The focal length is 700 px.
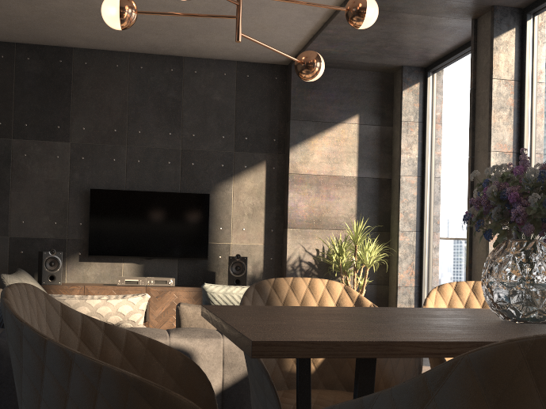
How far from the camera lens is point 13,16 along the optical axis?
259 inches

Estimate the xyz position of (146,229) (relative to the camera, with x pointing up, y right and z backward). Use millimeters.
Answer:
(-273, -1355, -7463)

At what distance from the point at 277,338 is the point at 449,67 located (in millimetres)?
6566

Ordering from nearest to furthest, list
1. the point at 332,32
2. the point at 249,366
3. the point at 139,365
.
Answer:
1. the point at 139,365
2. the point at 249,366
3. the point at 332,32

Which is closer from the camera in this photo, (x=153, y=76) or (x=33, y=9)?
(x=33, y=9)

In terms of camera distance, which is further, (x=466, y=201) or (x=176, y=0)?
(x=466, y=201)

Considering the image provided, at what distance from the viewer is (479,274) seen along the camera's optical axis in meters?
5.88

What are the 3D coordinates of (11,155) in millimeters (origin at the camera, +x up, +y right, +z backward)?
(509, -2725, -7308)

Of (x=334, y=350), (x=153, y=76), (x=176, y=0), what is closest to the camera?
(x=334, y=350)

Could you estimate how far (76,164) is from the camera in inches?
293

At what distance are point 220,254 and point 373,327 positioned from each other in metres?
6.35

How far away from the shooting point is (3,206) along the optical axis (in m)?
7.26

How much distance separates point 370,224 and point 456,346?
671 cm

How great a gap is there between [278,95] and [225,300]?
5.15m

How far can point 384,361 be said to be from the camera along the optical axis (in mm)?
2200

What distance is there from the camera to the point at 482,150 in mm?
5965

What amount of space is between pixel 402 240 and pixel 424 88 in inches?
66.3

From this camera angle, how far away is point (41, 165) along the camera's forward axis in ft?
24.2

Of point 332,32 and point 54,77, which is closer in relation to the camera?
point 332,32

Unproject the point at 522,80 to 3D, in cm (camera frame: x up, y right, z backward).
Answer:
(102, 205, -584)

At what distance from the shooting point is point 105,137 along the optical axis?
7.52 m

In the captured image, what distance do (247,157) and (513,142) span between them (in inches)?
119

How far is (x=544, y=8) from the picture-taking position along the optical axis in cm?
567
